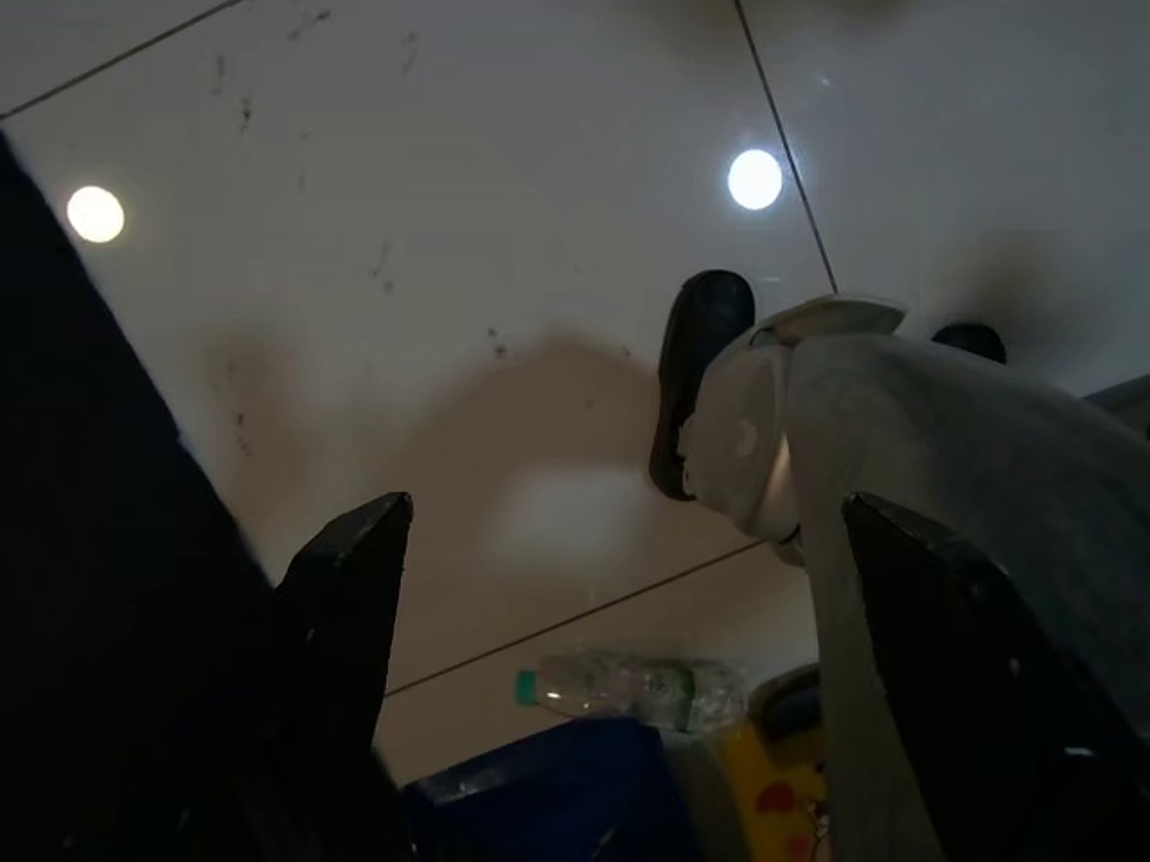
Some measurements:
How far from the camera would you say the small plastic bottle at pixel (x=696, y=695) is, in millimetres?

570 millimetres

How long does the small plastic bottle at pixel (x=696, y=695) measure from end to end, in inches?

7.4 inches

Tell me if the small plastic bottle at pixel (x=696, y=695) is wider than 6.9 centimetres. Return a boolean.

false

